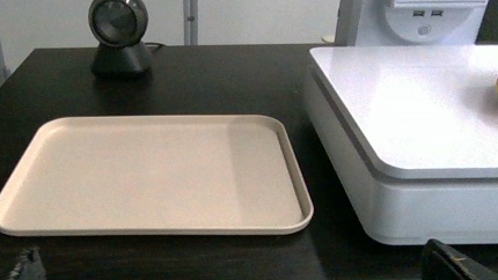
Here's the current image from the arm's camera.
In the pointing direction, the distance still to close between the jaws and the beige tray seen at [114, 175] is 35 cm.
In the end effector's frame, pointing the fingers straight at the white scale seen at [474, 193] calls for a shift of 21 cm to the right and 14 cm down.
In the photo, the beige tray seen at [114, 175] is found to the left of the gripper.
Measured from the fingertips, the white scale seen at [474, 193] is 33 cm away.
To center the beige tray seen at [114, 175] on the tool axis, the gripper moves 9 cm to the left and 21 cm down.
